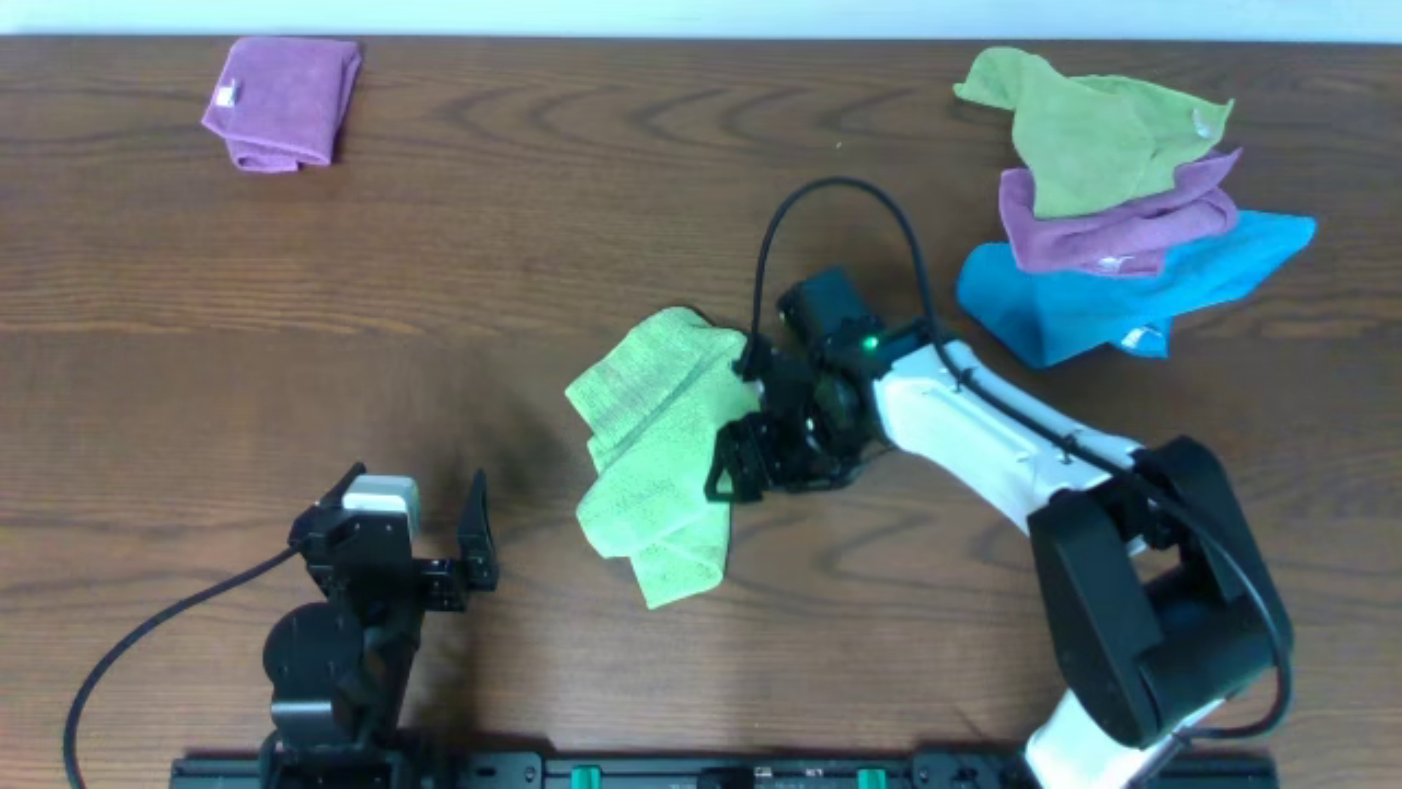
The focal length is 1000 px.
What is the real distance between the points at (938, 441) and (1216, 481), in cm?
16.5
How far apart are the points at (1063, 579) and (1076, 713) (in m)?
0.16
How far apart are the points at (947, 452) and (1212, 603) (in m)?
0.17
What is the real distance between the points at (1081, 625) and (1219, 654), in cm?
6.4
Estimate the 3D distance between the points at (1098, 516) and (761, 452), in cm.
34.5
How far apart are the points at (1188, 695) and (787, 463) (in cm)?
36.9
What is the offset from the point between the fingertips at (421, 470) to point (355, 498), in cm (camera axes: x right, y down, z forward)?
-4.8, 2.1, -0.8
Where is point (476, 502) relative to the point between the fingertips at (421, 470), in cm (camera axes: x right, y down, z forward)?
5.1, 2.1, -3.9
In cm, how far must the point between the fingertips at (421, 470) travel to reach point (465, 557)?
9.3
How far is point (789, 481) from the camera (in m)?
0.78
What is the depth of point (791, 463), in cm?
78.7
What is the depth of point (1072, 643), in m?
0.49
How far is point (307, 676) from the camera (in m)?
0.57
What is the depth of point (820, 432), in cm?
75.5
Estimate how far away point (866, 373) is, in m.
0.63
